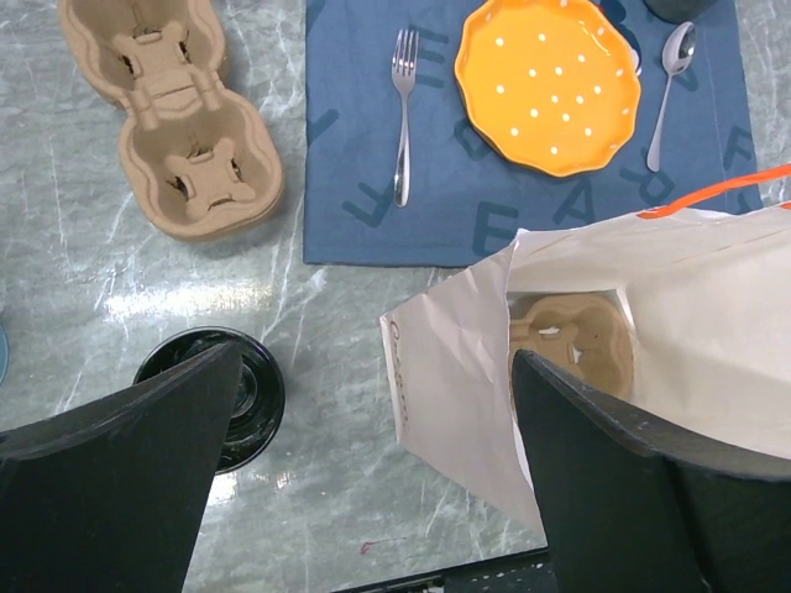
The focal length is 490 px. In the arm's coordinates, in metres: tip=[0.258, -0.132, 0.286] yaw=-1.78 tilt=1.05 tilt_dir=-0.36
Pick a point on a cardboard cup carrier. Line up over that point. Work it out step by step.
Cardboard cup carrier: at (575, 340)
Where the gripper would land: (308, 366)
Gap right in the image ≈ 0.245 m
Gap up in the image ≈ 0.027 m
Image right, in the arm's axes = (cos(yaw), sin(yaw)) = (cos(-1.78), sin(-1.78)) = (-0.208, -0.978)
Image up, in the arm's axes = (-sin(yaw), cos(yaw)) = (0.978, -0.208)
Move = gap right * image right + gap up * image up = 0.245 * (-0.208, -0.978) + 0.027 * (0.978, -0.208) = (-0.025, -0.245) m
New position = tip + move = (0.258, -0.132) + (-0.025, -0.245) = (0.233, -0.377) m
Distance to move = sqrt((-0.025)^2 + (-0.245)^2) = 0.246 m
Lined up already (within 0.02 m)? 0.246 >= 0.02, so no
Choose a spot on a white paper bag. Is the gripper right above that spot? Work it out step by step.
White paper bag: at (668, 321)
Where the gripper would land: (308, 366)
Gap right in the image ≈ 0.274 m
Gap up in the image ≈ 0.038 m
Image right, in the arm's axes = (cos(yaw), sin(yaw)) = (cos(-1.78), sin(-1.78)) = (-0.208, -0.978)
Image up, in the arm's axes = (-sin(yaw), cos(yaw)) = (0.978, -0.208)
Move = gap right * image right + gap up * image up = 0.274 * (-0.208, -0.978) + 0.038 * (0.978, -0.208) = (-0.020, -0.276) m
New position = tip + move = (0.258, -0.132) + (-0.020, -0.276) = (0.238, -0.408) m
Distance to move = sqrt((-0.020)^2 + (-0.276)^2) = 0.277 m
Lined up (within 0.02 m)? 0.277 >= 0.02, so no
